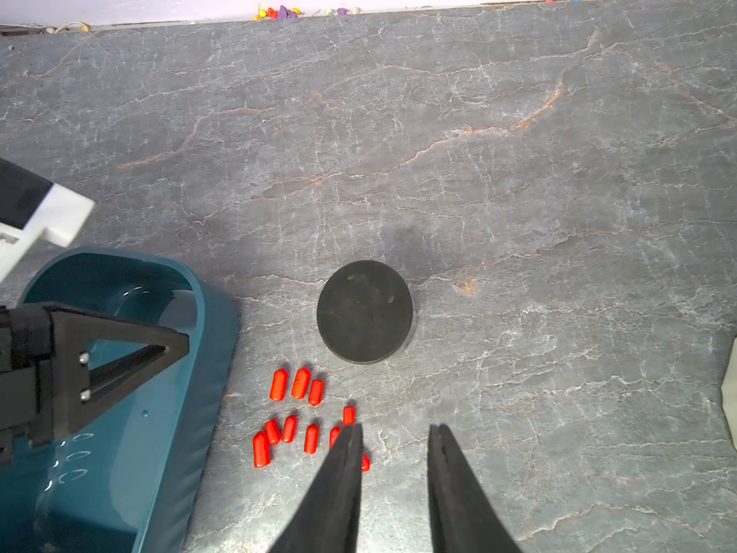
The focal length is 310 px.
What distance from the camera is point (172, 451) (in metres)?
0.220

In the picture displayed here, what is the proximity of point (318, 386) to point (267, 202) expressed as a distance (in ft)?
0.584

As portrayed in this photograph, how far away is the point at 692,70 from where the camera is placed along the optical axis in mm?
273

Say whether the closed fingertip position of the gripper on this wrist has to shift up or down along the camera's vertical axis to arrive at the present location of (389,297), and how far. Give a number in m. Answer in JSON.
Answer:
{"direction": "up", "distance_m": 0.035}

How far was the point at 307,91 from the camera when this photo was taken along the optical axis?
348 millimetres

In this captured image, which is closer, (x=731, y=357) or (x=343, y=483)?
(x=343, y=483)

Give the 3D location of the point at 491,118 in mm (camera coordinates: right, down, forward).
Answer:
(125, -149, 300)

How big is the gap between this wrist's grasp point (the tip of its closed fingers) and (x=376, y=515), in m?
0.190

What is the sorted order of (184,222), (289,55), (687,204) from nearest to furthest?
(687,204) → (184,222) → (289,55)

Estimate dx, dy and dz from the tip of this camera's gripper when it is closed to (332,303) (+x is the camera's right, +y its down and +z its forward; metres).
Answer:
(-0.033, -0.030, 0.129)

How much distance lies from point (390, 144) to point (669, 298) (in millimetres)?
276

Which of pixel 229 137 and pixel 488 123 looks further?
pixel 229 137

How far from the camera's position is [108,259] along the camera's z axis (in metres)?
0.273

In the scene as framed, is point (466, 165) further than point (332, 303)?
Yes

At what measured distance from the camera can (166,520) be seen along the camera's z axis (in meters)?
0.226

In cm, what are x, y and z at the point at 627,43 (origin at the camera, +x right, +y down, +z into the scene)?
(26.6, -22.3, 29.2)

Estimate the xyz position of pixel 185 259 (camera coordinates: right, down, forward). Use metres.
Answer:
(-0.182, -0.016, 0.326)

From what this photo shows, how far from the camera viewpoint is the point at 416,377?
0.259 meters

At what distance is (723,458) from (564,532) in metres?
0.125

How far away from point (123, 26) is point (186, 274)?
0.404 metres

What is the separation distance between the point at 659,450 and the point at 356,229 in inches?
11.42

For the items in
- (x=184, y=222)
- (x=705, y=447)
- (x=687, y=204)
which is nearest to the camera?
(x=705, y=447)

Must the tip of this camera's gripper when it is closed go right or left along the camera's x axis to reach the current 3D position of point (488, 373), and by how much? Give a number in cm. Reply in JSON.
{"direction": "right", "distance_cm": 9.1}

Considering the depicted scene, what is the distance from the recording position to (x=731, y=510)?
199mm

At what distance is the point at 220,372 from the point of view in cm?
27.0

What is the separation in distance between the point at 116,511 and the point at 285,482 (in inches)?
5.80

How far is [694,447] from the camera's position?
211 millimetres
